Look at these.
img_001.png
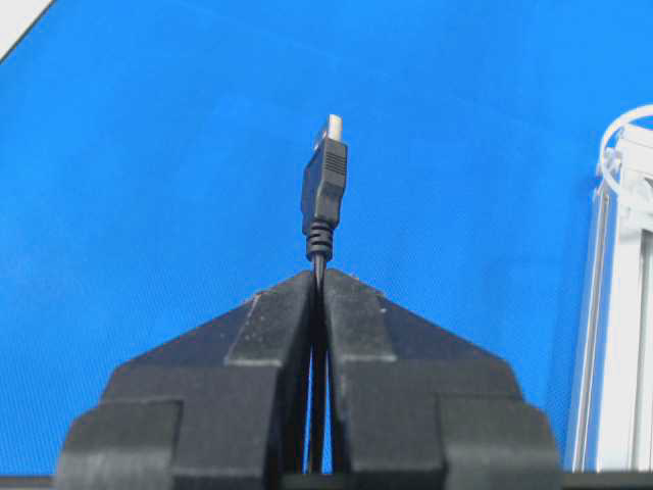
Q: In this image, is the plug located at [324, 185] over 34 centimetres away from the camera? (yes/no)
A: no
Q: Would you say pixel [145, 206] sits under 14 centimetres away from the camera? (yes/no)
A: no
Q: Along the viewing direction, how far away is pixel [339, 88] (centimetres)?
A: 33.5 centimetres
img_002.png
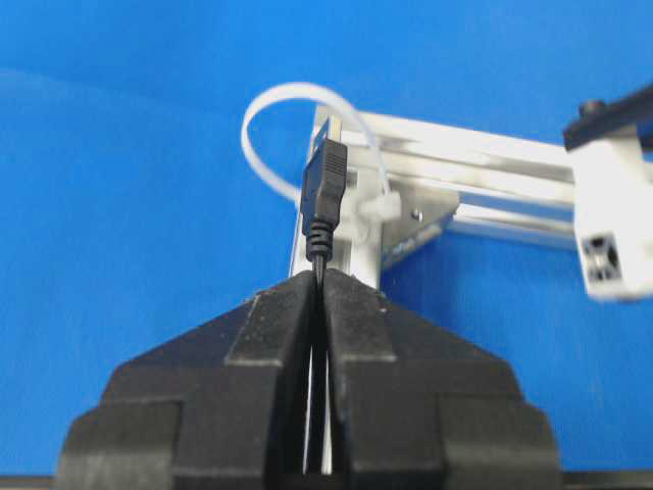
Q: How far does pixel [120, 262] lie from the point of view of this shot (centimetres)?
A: 23.8 centimetres
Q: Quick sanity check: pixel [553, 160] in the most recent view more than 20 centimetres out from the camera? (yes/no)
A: yes
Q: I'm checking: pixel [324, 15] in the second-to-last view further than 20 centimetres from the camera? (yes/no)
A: yes
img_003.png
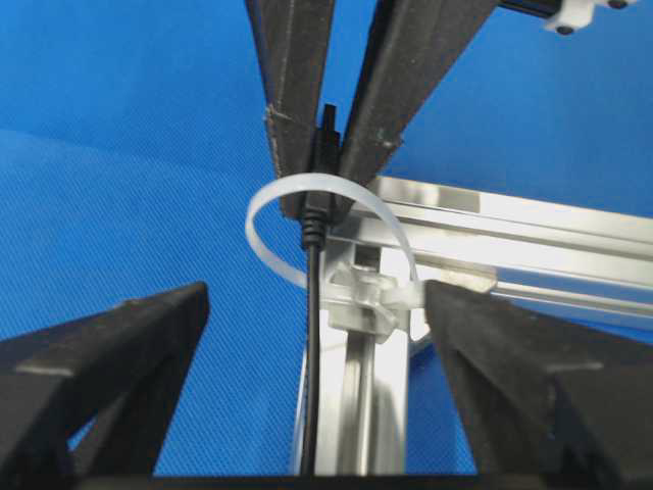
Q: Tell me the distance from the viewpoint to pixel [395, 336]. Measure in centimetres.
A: 19.0 centimetres
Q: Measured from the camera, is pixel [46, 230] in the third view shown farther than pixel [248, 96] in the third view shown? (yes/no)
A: no
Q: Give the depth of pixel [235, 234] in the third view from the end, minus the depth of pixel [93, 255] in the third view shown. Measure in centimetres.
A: 5.9 centimetres
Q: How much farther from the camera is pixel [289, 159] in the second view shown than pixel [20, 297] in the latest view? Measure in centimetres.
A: 5.8 centimetres
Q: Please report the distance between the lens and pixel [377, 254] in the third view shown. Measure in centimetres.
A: 20.4 centimetres
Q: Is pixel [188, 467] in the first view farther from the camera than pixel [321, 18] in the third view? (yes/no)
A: no
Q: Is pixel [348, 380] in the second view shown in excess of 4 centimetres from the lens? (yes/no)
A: yes
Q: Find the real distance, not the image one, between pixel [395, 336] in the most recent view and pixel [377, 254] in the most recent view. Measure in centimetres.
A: 2.8 centimetres
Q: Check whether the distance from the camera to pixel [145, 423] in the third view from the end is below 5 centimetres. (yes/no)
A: no
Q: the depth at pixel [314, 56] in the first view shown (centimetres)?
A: 34.6 centimetres
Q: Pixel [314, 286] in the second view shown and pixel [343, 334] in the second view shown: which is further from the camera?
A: pixel [314, 286] in the second view shown
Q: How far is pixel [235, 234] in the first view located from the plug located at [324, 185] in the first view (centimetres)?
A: 14.0 centimetres
